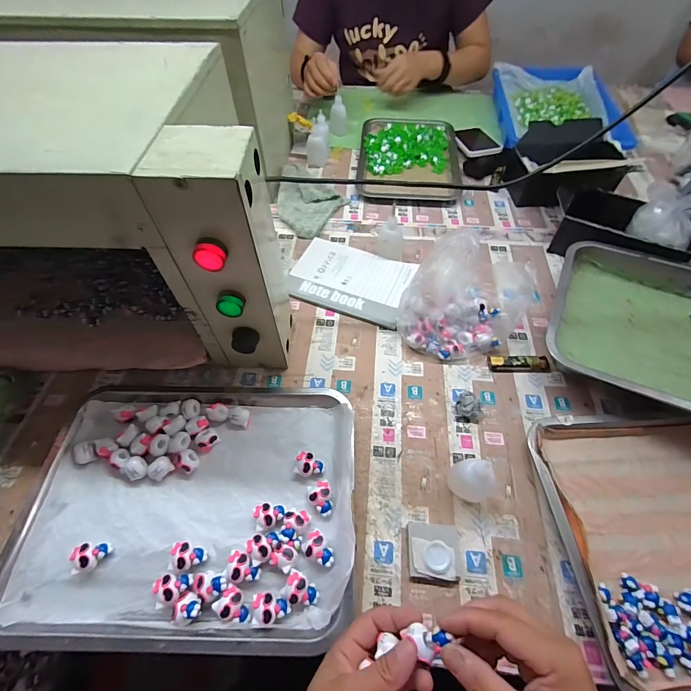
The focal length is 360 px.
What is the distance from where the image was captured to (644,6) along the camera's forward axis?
1.433m

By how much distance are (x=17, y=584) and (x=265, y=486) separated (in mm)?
249

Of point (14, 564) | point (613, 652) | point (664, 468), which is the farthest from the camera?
point (664, 468)

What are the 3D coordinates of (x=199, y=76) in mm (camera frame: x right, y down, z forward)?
(-153, -283, 375)

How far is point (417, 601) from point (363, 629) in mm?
74

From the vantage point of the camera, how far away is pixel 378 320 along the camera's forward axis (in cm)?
53.3

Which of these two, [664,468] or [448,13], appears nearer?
[664,468]

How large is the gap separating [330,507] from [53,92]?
502 millimetres

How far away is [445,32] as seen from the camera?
0.900 metres

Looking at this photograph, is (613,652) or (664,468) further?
(664,468)

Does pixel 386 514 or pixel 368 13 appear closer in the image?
pixel 386 514

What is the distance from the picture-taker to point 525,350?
0.511 metres

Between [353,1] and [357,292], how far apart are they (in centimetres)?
84.2

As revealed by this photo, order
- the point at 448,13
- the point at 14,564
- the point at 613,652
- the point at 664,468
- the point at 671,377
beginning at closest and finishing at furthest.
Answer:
the point at 613,652
the point at 14,564
the point at 664,468
the point at 671,377
the point at 448,13

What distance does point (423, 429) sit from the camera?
1.471 ft

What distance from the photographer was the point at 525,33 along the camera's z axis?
1.750 metres

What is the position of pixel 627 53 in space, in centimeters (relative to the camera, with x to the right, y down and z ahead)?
(119.5, -123.7, 151.4)

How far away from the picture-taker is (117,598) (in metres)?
0.350

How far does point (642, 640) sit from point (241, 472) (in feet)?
1.349

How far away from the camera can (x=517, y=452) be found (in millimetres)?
432

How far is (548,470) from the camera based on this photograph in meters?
0.398

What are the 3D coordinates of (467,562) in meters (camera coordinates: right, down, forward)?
(0.126, 0.223, 0.368)

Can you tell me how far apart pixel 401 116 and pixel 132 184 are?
2.620 ft
